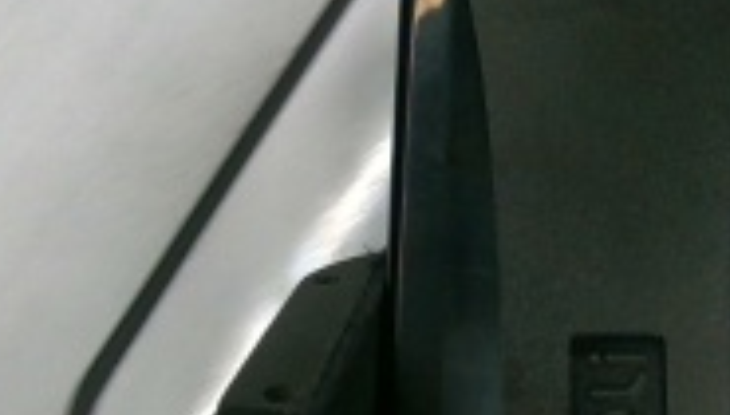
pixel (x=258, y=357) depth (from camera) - 7.4 centimetres
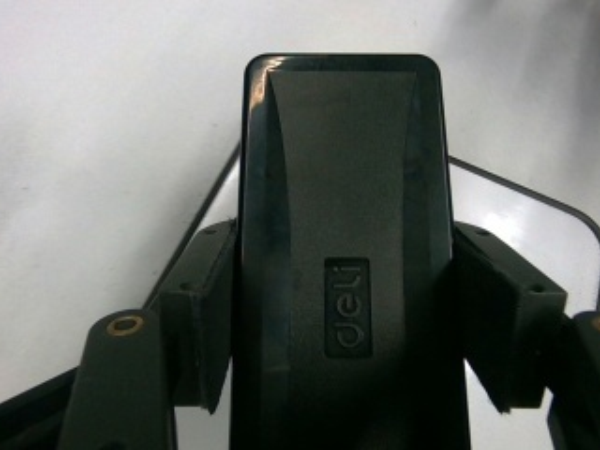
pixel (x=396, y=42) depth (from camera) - 20.5 centimetres
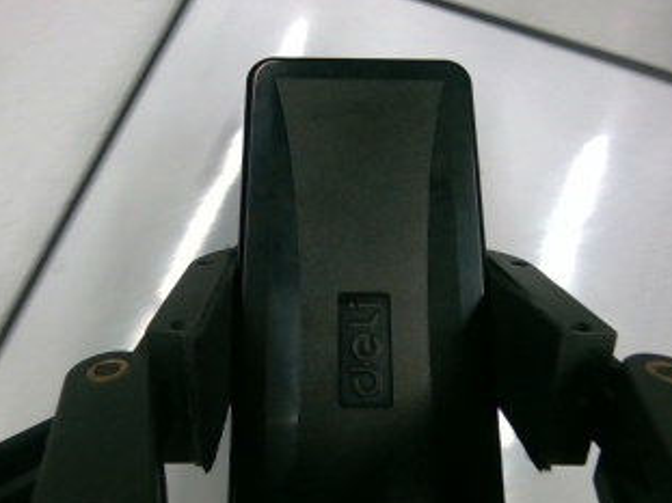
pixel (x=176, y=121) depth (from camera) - 12.9 centimetres
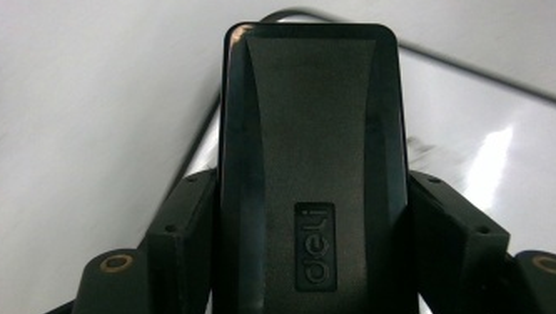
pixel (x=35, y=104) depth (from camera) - 14.1 centimetres
